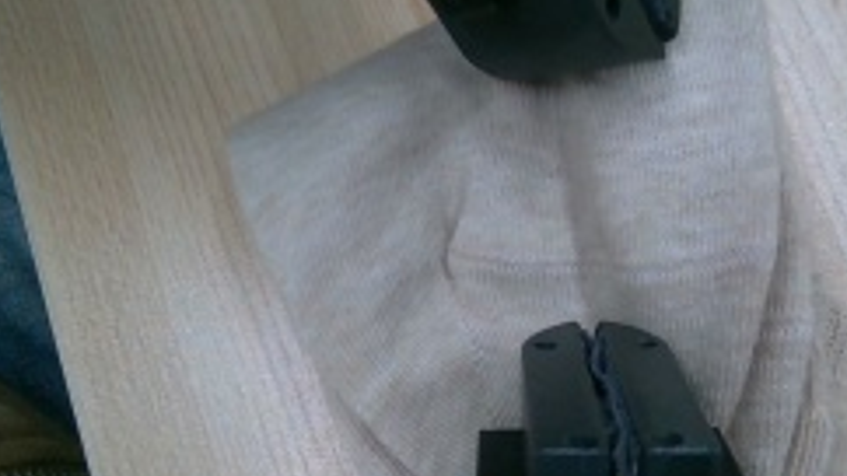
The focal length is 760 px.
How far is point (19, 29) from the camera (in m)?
0.15
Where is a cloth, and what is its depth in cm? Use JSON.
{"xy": [481, 208], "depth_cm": 12.1}
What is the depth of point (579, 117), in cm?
13.2
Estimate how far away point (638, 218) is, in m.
0.12
